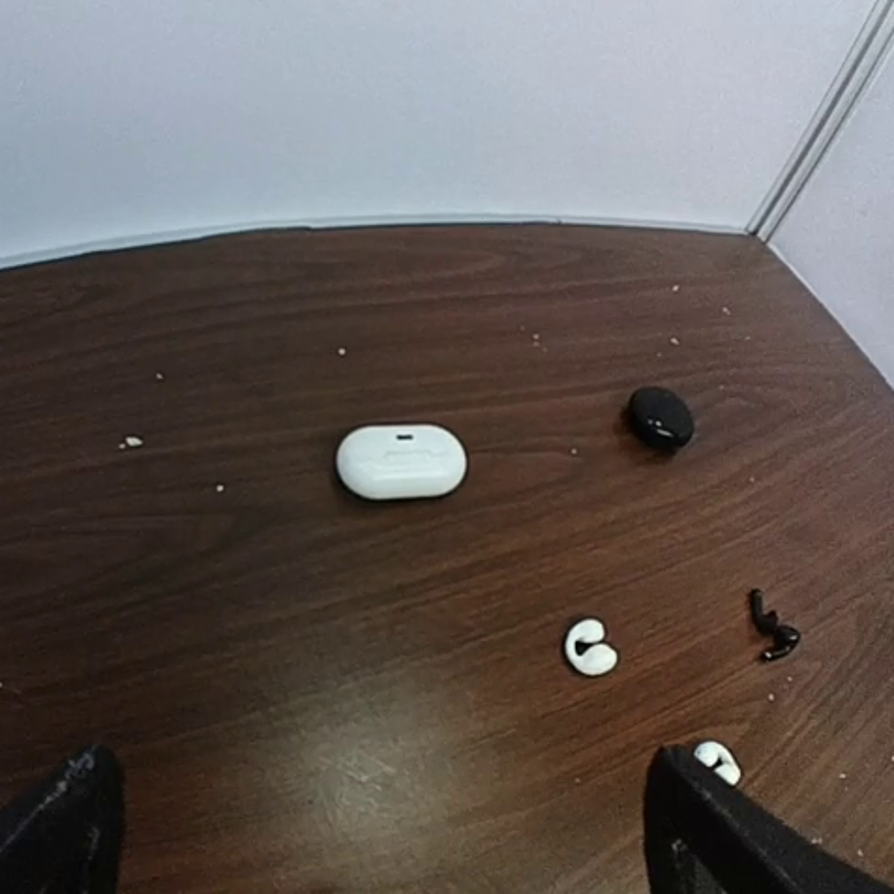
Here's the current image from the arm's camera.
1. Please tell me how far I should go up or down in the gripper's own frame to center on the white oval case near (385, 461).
down 4 cm
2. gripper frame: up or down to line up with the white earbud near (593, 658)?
down
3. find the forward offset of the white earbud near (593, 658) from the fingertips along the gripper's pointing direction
16 cm
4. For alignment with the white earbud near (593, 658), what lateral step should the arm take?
right 10 cm
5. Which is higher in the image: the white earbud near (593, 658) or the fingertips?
the white earbud near (593, 658)
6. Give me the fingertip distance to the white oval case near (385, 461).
22 cm
